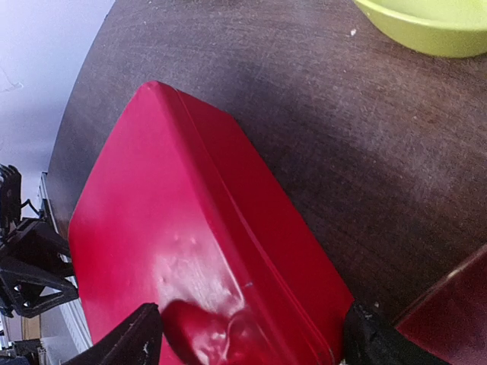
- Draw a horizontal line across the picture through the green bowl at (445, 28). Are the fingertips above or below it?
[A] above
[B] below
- B
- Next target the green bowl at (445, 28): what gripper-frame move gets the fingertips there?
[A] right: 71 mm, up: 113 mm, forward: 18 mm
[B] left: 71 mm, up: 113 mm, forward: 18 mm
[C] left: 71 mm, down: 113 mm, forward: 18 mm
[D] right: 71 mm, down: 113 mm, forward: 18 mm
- A
